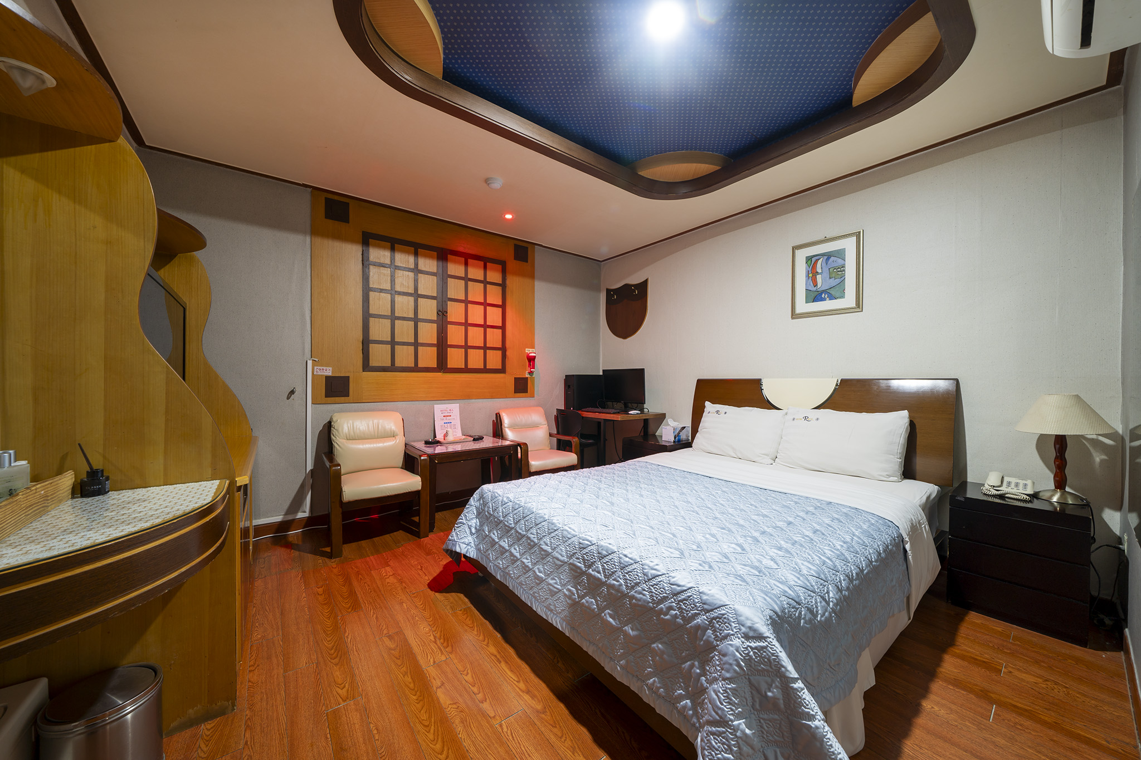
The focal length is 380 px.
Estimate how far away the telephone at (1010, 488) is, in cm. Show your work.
Edges: (984, 482), (1032, 491)
Actual span across the view: about 24.0 cm
Span in pixels = sqrt((1032 - 984)^2 + (491 - 482)^2) = 49 px
Distance from the camera = focal length * actual span / span in pixels = 380 * 24.0 / 49 = 186.1 cm
